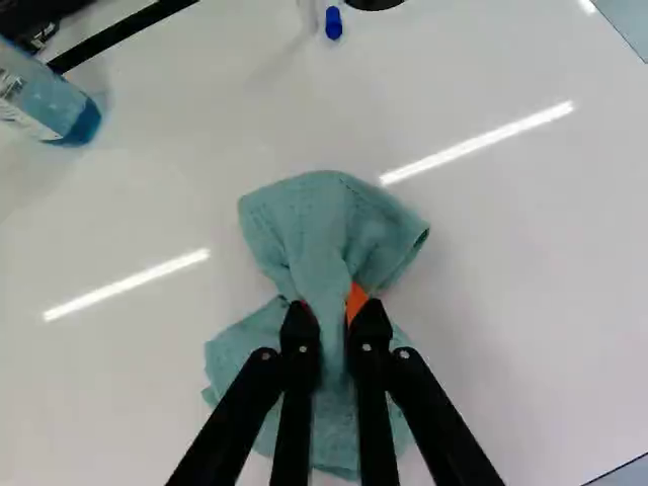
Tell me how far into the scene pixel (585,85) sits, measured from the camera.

21.6 cm

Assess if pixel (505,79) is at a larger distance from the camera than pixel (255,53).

no

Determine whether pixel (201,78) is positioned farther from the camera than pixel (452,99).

yes

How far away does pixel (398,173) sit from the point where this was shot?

22.2 cm

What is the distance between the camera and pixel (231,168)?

24.3 cm

